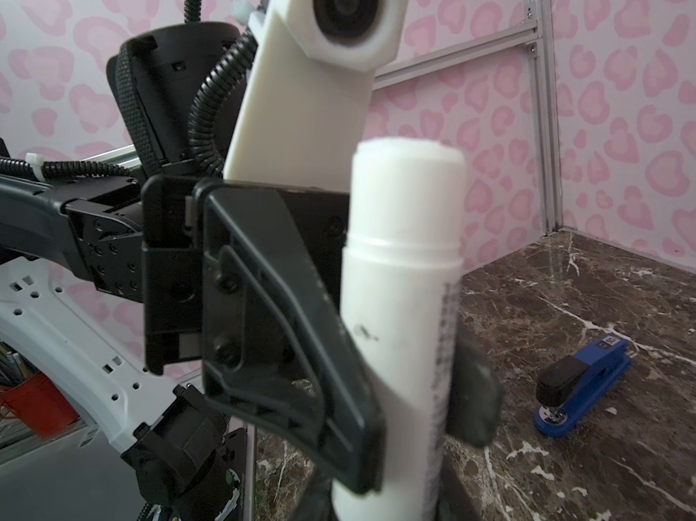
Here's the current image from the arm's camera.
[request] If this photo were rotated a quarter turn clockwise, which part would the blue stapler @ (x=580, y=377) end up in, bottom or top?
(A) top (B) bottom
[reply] (B)
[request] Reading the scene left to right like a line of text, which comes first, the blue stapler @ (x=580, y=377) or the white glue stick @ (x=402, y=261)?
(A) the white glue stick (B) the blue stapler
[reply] (A)
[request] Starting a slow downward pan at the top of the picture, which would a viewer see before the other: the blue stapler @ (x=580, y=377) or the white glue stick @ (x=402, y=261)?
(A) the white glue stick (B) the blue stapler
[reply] (A)
